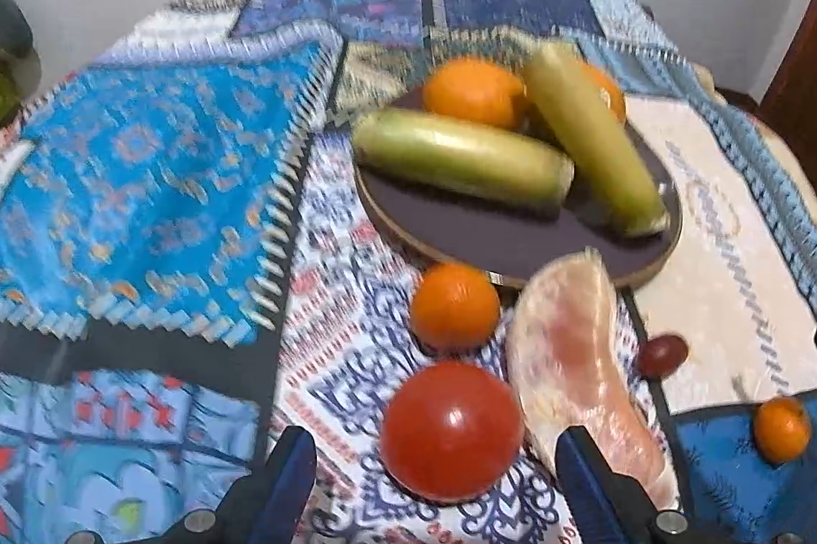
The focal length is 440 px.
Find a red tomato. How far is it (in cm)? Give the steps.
Position in the image: (450, 428)
Opposite edges: (406, 489), (493, 377)
Size in pixels = √((493 − 406)² + (489 − 377)²) = 142 px
True size ≈ 4.7 cm
Depth = focal length × true size / size in pixels = 440 × 4.7 / 142 = 14.6 cm
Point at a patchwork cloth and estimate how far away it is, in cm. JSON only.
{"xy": [167, 280], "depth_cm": 18.7}
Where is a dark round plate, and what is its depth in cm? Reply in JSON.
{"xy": [446, 227], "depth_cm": 21.6}
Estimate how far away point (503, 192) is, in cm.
21.7
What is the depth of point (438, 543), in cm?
13.9
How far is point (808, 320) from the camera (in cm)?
22.5
